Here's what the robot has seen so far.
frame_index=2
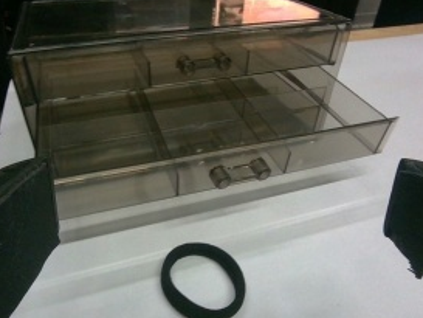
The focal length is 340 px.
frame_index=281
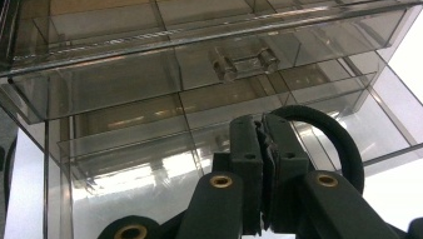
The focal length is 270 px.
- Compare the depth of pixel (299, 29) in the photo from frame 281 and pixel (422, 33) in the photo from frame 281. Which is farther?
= pixel (422, 33) in the photo from frame 281
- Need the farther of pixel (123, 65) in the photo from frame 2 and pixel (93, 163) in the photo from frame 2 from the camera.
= pixel (93, 163) in the photo from frame 2
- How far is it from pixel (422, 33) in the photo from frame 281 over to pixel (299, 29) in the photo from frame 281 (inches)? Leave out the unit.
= 10.9
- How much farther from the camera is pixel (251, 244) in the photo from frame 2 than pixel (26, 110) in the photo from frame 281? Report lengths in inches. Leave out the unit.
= 3.2
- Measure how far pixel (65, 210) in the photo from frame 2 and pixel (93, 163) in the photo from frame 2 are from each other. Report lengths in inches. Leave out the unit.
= 2.7
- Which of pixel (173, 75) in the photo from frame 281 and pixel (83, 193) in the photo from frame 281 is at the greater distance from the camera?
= pixel (83, 193) in the photo from frame 281
